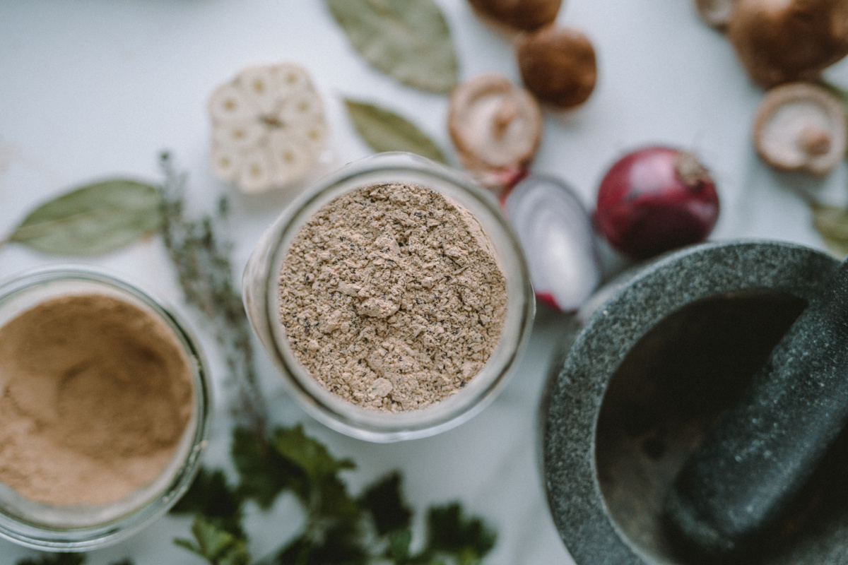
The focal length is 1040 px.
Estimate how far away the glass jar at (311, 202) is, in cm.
35.9
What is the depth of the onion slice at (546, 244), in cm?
45.3
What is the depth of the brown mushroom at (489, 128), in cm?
45.4
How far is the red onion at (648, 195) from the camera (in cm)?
43.9
